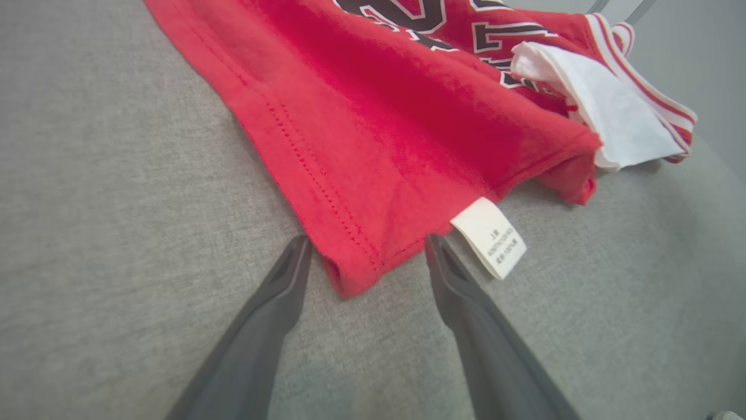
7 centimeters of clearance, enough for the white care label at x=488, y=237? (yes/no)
Yes.
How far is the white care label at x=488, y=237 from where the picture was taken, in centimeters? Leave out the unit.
12
